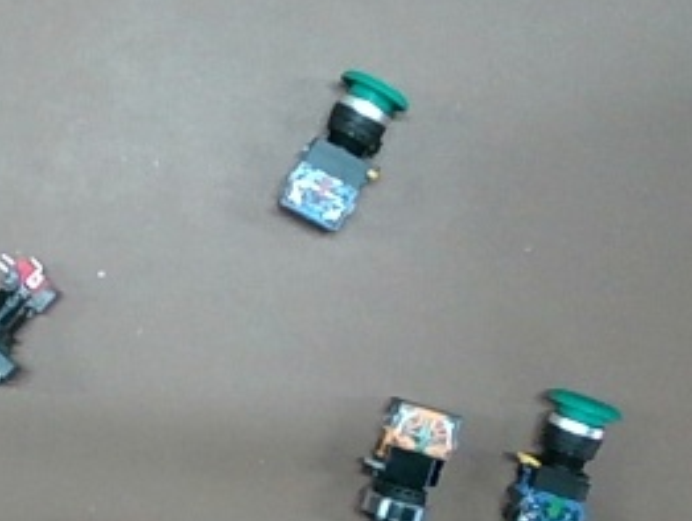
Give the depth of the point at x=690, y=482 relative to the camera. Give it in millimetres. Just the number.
587
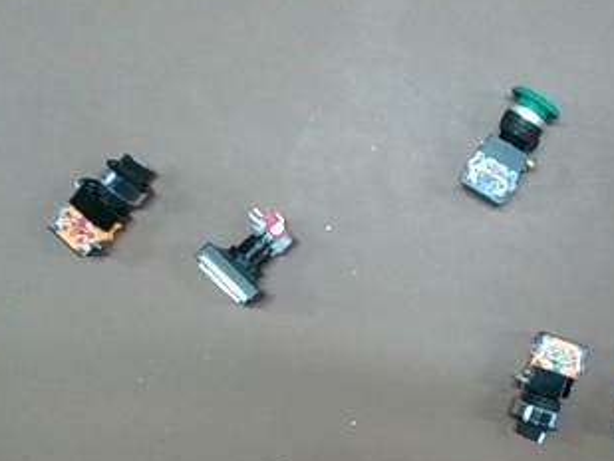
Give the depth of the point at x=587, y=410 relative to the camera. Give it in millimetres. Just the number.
529
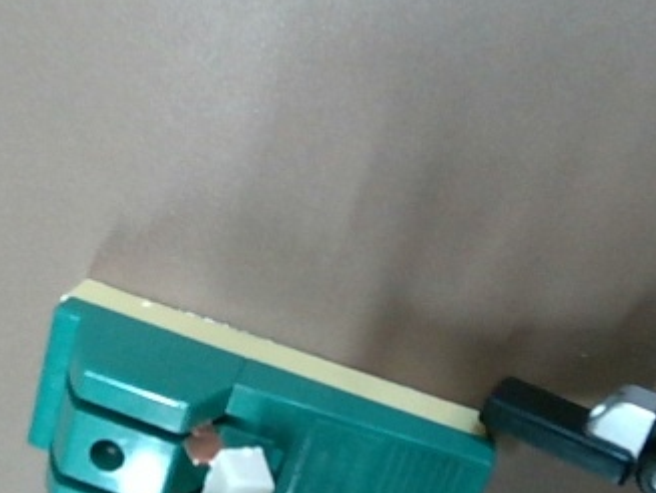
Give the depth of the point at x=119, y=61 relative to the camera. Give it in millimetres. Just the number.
202
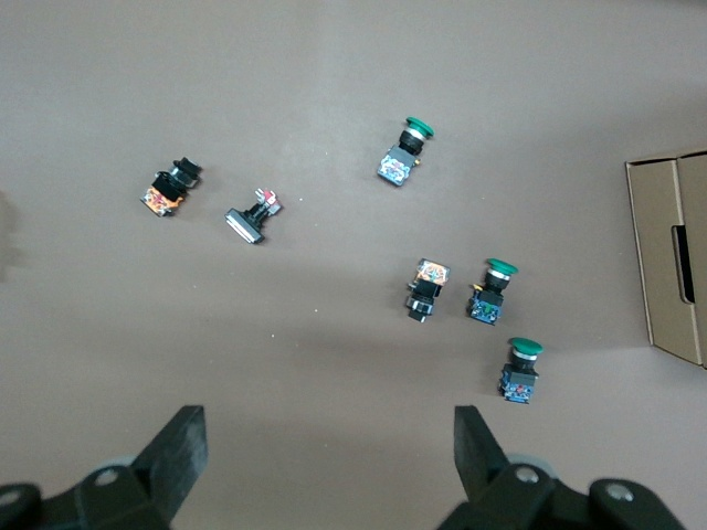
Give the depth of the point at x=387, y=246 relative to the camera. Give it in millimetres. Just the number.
545
